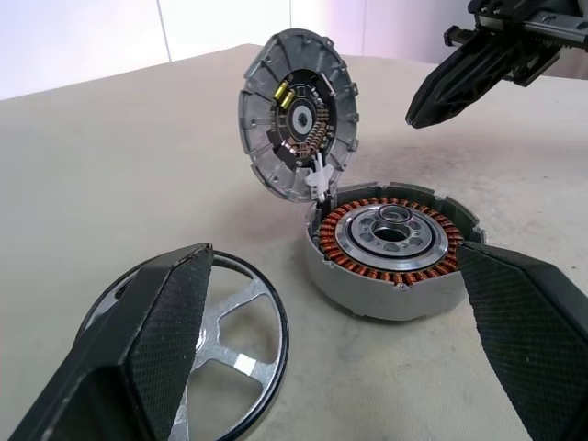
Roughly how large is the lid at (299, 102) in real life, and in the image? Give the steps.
Physical size ≈ 8.5 cm
Opposite edges: (299, 29), (299, 201)
Size in the image = 201 - 29 = 172 px
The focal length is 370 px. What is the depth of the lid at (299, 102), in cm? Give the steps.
Depth = focal length · physical size / size in the image = 370 · 8.5 / 172 = 18.3 cm
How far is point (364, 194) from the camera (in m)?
0.223
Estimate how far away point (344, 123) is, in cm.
21.7
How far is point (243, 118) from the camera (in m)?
0.164
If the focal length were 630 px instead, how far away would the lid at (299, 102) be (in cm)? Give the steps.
Depth = focal length · physical size / size in the image = 630 · 8.5 / 172 = 31.1 cm
